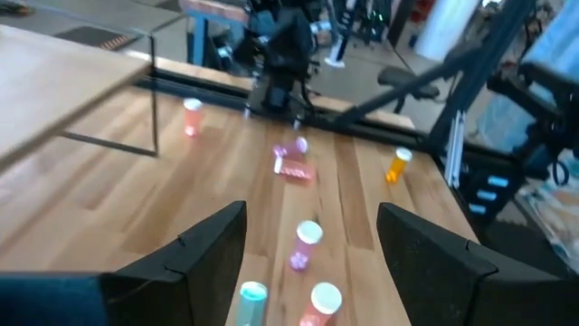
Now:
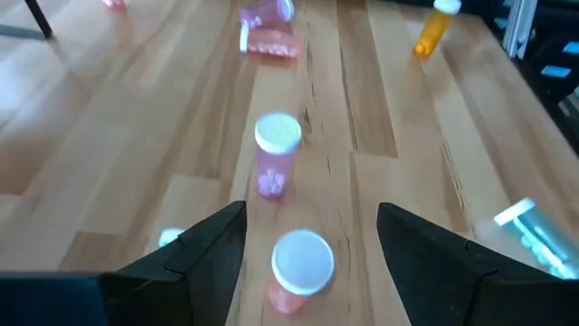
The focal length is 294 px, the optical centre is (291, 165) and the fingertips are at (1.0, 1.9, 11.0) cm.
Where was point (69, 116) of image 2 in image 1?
[171, 213]
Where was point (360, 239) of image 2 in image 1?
[351, 299]
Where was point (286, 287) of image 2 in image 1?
[318, 310]
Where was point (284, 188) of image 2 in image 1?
[306, 265]
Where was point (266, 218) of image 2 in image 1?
[296, 282]
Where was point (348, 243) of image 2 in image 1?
[344, 300]
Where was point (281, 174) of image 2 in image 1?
[305, 256]
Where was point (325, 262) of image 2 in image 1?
[337, 296]
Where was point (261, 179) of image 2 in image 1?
[292, 258]
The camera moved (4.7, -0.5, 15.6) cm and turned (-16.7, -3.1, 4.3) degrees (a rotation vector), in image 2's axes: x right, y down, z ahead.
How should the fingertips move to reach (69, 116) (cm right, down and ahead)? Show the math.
Match in image 1: (171, 213)
Lens distortion: small
Without the rotation = (171, 213) rotated by (16.7, 3.1, -4.3) degrees = (191, 135)
Disparity in x = 191 - 69 = 122 px
Pixels from centre = 191 - 291 = -100 px
Depth = (focal length × move right - pixels from centre × move ahead) / disparity = (294 × 4.7 - (-100) × 15.6) / 122 = (1381.8 - (-1560)) / 122 = 2941.8 / 122 = 24.1 cm
Right of the camera ≈ -18.5 cm
Down from the camera ≈ -4.1 cm
From the fingertips = (right, down, depth) - fingertips = (-18.5, -4.1, 24.1) - (1.0, 1.9, 11.0) = (-19.5, -6.0, 13.1) cm
Would closing now pinch that exact spot? no
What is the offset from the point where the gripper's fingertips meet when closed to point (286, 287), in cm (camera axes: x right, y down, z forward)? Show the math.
Match in image 1: (318, 310)
Lens distortion: small
Without the rotation = (318, 310) rotated by (16.7, 3.1, -4.3) degrees = (338, 212)
Disparity in y = 212 - 287 = -75 px
Pixels from centre = 212 - 165 = 47 px
Depth = (focal length × move down - pixels from centre × move ahead) / disparity = (294 × (-0.5) - 47 × 15.6) / (-75) = (-147 - 733.2) / (-75) = -880.2 / (-75) = 11.7 cm
Right of the camera = (x - centre x) × depth / focal length = (286 - 291) × 11.7 / 294 = -0.2 cm
Down from the camera = (y - centre y) × depth / focal length = (287 - 165) × 11.7 / 294 = 4.9 cm
From the fingertips = (right, down, depth) - fingertips = (-0.2, 4.9, 11.7) - (1.0, 1.9, 11.0) = (-1.2, 3.0, 0.7) cm
Would closing now pinch that exact spot? no
